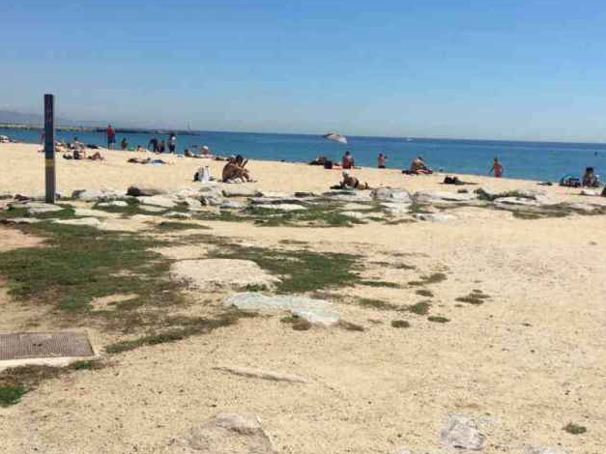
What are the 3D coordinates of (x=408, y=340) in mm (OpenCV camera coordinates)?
(935, 1006, 6565)

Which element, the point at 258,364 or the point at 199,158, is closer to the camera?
the point at 258,364

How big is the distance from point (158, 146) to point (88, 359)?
44709mm

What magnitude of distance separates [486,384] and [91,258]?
5.84 meters

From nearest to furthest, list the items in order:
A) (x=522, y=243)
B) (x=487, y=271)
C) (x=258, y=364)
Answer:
(x=258, y=364) < (x=487, y=271) < (x=522, y=243)

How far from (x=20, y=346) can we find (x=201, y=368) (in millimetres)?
1517

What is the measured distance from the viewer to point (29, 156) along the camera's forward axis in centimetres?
3134

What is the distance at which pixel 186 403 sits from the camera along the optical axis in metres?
4.90

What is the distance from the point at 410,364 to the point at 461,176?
91.9 feet

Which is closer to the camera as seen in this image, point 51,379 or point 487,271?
point 51,379

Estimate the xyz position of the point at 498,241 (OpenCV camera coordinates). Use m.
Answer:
(3.47, 0.25, 13.06)

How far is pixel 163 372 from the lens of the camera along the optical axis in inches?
215

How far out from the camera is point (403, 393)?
5269 mm

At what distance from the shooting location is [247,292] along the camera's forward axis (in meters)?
7.98

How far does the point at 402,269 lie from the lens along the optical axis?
395 inches

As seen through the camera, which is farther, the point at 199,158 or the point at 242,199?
the point at 199,158

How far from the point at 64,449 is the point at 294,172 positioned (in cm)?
2674

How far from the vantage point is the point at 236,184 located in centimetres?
2344

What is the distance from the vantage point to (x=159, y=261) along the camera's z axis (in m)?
9.64

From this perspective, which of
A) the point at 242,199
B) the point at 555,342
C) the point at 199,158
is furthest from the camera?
the point at 199,158

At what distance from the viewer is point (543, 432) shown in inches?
183

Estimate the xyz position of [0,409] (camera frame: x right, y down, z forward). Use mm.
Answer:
(-1857, 1119, 4690)

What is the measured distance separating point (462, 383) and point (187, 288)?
3604 mm
